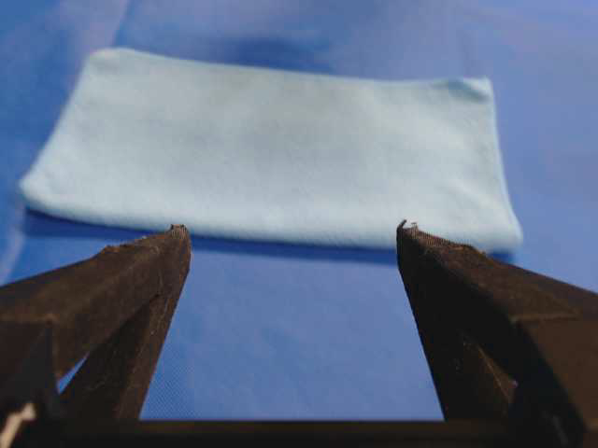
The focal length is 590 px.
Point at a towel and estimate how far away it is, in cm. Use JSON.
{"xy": [231, 151], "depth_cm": 37.0}
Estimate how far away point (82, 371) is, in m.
0.129
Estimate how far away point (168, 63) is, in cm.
42.1
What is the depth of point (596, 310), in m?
0.097
